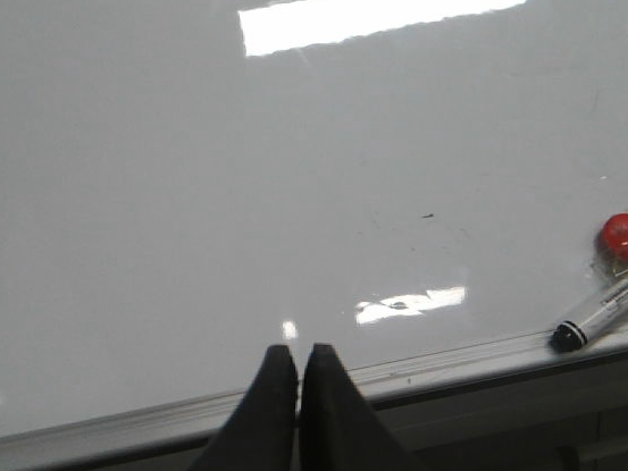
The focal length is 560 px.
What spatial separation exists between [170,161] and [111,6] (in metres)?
0.103

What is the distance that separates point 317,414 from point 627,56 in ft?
1.183

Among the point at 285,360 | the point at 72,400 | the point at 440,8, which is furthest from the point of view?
the point at 440,8

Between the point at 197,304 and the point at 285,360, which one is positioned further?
the point at 197,304

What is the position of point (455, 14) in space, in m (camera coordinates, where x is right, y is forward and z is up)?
(0.088, 0.351, 0.138)

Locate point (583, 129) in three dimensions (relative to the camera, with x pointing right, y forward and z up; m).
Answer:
(0.161, 0.342, 0.063)

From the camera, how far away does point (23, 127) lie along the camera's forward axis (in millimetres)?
314

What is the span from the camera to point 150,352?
29.2 centimetres

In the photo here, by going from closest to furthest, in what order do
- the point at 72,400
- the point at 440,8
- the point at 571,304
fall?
the point at 72,400, the point at 571,304, the point at 440,8

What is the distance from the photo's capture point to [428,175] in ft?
1.073

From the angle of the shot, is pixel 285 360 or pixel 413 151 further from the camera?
pixel 413 151

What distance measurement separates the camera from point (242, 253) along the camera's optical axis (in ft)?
1.010

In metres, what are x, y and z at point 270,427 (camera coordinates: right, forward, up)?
(-0.006, 0.080, -0.027)

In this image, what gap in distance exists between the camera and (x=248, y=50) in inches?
13.12

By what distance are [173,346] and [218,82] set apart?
154mm

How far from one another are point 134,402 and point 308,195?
5.62 inches

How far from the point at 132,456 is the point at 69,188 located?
0.147m

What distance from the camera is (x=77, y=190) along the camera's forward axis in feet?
1.017

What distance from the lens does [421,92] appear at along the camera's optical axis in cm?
33.8

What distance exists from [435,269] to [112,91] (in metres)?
0.211

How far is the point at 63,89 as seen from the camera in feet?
1.050

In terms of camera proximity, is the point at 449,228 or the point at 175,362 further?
the point at 449,228

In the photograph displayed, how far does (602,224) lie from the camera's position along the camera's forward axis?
329 mm
